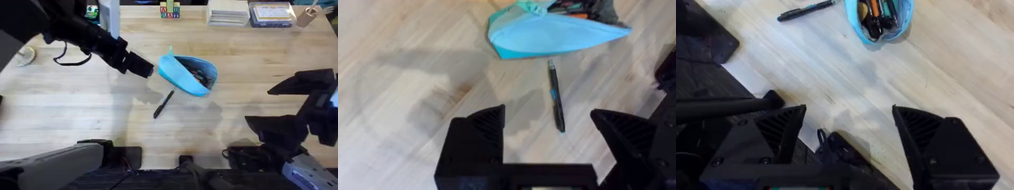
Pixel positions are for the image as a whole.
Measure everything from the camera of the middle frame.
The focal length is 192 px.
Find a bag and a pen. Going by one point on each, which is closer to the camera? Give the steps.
Bag: at (549, 33), depth: about 28.3 cm
Pen: at (557, 96), depth: about 36.7 cm
Compare the depths: 28.3 < 36.7
Answer: bag
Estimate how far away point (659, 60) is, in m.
0.458
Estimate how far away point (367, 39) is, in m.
0.273
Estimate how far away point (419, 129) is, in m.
0.302
